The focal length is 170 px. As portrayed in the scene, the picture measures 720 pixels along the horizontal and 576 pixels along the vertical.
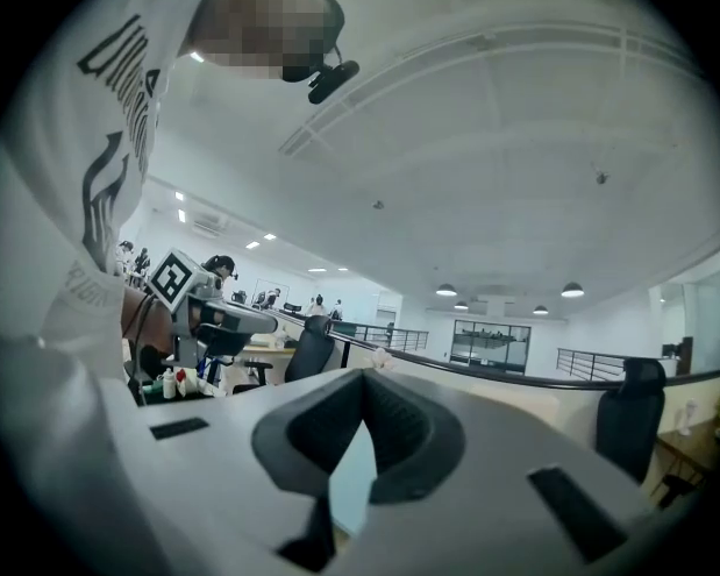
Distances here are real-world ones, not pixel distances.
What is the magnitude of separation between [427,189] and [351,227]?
5.445ft

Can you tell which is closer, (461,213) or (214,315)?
(214,315)

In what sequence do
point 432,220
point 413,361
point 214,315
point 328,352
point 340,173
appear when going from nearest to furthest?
point 214,315, point 413,361, point 328,352, point 340,173, point 432,220

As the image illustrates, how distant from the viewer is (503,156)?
162.4cm

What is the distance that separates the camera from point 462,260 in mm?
4611

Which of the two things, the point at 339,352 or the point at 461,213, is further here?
the point at 461,213

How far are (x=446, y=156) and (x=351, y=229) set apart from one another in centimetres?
220.2

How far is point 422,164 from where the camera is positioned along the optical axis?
226.0 cm

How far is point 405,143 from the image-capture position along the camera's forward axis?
1.975m

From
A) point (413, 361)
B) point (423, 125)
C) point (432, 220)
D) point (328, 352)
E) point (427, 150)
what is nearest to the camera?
point (413, 361)

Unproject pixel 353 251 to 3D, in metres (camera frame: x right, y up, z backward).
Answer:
(-0.151, 0.779, -3.707)

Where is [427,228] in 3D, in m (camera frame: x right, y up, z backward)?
(1.600, 1.405, -3.839)

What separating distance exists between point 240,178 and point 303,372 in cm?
255.3

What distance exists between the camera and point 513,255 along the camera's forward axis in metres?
3.624

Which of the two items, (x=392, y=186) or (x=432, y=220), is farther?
(x=432, y=220)

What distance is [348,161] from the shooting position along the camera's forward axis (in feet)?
8.174

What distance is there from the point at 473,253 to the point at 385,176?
3183 millimetres

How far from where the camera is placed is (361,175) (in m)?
2.762

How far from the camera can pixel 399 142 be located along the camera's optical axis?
6.478 ft

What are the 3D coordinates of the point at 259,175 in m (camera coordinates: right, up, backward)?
(-1.476, 1.631, -2.078)

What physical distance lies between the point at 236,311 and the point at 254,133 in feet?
10.167

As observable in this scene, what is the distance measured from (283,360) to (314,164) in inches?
120.33

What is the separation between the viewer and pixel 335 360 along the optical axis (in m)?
1.332
